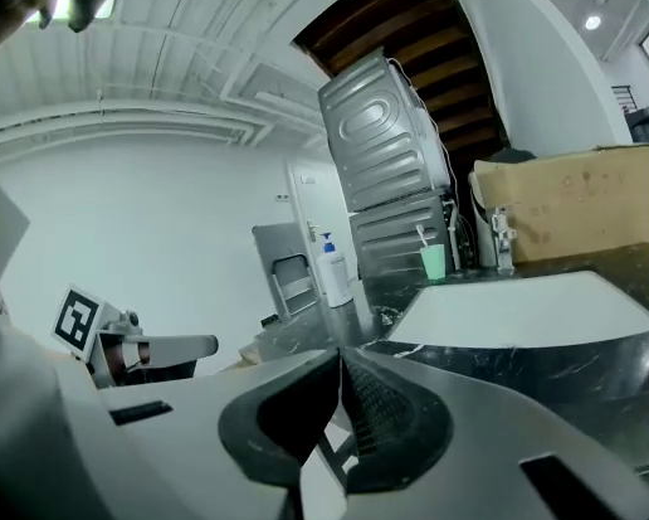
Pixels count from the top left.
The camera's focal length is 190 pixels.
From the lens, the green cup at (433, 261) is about 0.5 m away.
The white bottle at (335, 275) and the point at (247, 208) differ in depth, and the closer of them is the white bottle at (335, 275).
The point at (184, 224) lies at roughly 1.7 m from the camera.
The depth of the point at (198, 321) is 1.7 m.
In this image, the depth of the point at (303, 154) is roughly 2.8 m.
